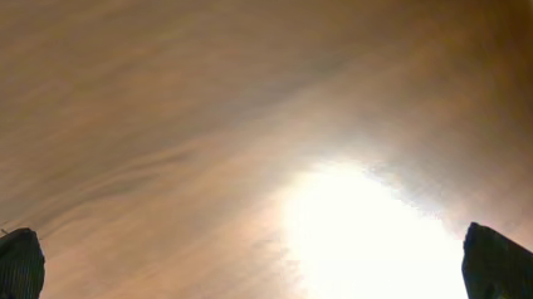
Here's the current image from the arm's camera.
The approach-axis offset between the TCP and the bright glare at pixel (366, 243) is 22.6 cm.
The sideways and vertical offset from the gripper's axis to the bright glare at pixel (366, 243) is 12.2 cm right and 21.1 cm down.
